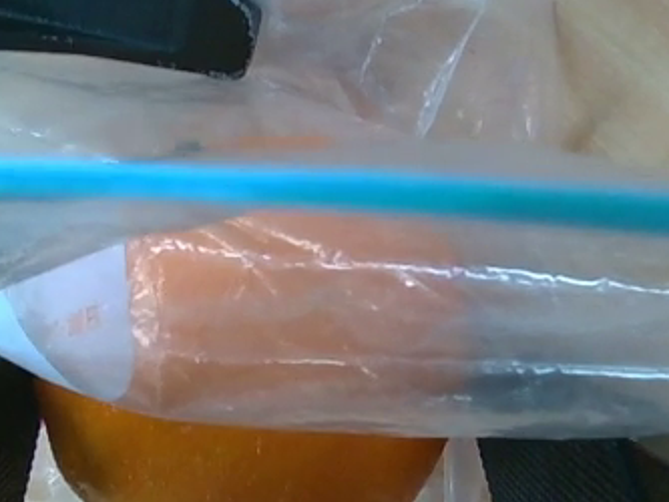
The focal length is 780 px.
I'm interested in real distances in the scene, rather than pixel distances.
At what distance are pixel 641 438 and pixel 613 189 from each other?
0.069 metres

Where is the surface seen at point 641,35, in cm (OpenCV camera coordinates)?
(5.8, -4.1, 15.3)

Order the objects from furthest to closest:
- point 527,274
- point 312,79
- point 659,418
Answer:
point 312,79
point 527,274
point 659,418

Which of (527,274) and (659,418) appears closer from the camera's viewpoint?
(659,418)

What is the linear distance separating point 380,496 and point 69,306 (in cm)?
5.2

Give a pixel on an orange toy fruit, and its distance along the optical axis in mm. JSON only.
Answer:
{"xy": [234, 478], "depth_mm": 106}

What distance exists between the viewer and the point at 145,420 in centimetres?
10.6

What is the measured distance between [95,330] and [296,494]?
0.036 meters

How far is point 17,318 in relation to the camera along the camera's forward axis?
0.358 feet

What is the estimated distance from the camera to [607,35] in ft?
0.511

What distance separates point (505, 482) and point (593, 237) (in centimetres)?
5.0

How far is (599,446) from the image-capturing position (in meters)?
0.097

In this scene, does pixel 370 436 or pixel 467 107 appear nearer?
pixel 370 436

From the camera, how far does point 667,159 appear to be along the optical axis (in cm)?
15.2

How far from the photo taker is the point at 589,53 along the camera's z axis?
157 mm

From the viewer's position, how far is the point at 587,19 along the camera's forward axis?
0.515 ft

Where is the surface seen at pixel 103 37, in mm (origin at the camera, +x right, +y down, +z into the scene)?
(-39, -36, 127)

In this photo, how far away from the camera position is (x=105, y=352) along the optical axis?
10.4cm
